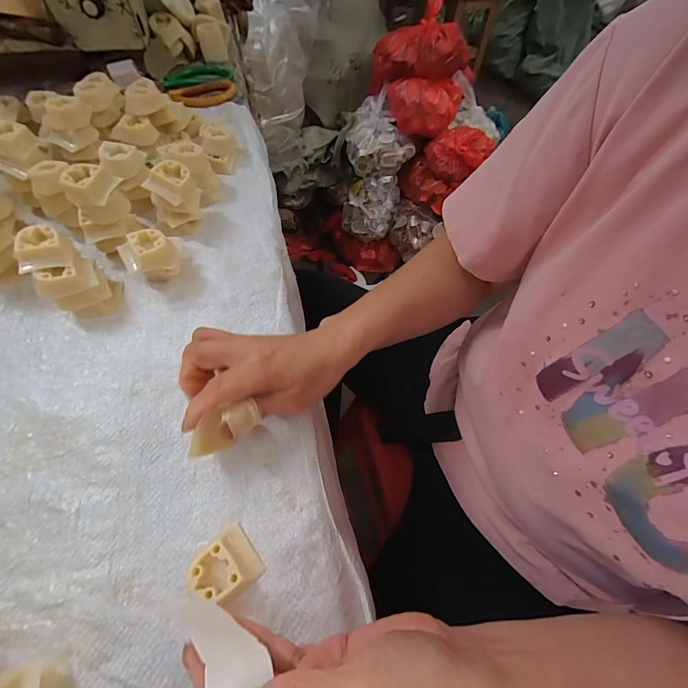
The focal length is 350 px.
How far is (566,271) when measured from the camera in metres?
0.224

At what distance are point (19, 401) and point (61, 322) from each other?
0.078 meters

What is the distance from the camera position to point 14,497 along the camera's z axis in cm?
25.3

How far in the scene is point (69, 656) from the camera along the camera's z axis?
8.30 inches

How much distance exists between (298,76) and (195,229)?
955 millimetres

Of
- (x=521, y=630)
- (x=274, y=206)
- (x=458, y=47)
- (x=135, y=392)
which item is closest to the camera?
(x=521, y=630)

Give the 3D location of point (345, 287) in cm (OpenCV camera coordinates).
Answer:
(0.2, -9.0, 55.6)

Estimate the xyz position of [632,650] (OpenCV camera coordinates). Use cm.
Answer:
(16.7, 17.7, 20.0)

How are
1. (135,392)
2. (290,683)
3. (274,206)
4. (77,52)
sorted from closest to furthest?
(290,683), (135,392), (274,206), (77,52)

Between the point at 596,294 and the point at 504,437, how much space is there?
132 mm

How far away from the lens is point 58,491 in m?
0.255

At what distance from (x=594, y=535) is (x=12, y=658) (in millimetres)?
373

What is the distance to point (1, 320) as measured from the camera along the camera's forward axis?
1.054ft

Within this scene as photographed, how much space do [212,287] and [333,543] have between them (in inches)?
10.10

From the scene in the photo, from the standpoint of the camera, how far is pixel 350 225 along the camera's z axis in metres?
1.186

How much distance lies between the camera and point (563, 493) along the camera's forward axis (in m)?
0.239

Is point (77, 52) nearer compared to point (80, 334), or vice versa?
point (80, 334)

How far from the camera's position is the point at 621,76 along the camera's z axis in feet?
0.610

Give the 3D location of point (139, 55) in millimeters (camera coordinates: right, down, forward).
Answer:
(-300, -424, 507)

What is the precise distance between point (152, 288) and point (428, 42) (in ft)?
3.734

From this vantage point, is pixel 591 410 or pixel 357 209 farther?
pixel 357 209

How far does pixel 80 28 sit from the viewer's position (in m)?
0.469

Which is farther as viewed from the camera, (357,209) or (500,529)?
(357,209)
